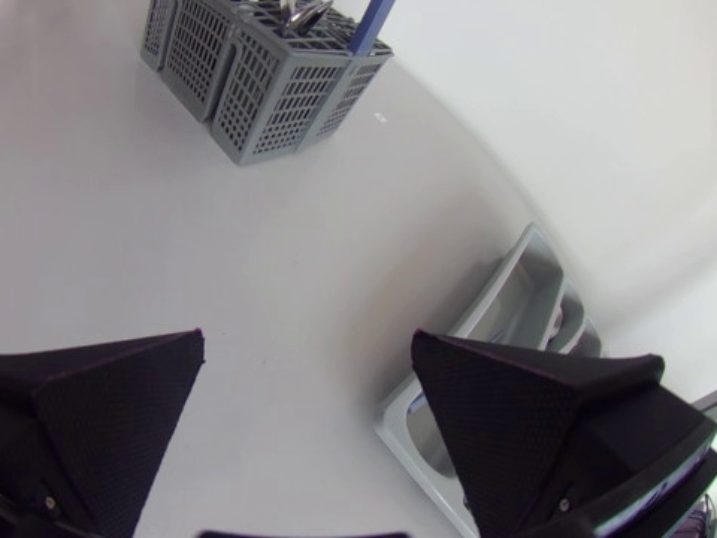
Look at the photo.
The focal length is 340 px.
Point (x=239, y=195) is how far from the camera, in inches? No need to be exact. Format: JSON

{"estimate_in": 10}

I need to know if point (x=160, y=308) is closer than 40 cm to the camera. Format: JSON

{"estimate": true}

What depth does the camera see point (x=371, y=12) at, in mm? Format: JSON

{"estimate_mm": 202}

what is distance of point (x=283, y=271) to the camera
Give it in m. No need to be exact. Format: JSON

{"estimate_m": 0.25}

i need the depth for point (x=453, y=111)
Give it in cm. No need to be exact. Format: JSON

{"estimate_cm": 64}

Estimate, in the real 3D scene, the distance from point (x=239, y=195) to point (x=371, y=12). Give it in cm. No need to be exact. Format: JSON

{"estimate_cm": 18}

